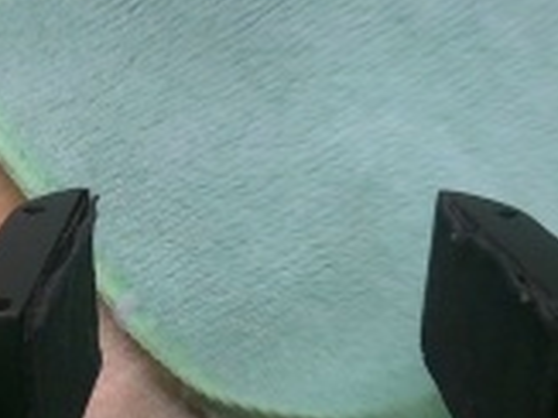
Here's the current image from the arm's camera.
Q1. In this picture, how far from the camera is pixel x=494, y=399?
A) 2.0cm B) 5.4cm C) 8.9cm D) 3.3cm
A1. C)

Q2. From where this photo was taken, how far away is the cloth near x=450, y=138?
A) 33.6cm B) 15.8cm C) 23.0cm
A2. B)

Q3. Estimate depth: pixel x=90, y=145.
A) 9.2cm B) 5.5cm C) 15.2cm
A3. C)

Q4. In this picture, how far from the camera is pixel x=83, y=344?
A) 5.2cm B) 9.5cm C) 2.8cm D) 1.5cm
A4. B)

